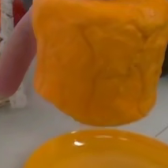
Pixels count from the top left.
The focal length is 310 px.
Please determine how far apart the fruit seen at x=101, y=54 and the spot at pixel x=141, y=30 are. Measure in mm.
16 millimeters
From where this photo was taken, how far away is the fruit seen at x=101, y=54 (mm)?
116 millimeters
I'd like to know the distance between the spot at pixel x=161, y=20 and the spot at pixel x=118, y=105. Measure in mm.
36 millimeters
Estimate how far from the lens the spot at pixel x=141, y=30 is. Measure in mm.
111 millimeters
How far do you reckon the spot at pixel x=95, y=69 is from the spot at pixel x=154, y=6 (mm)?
31 millimeters
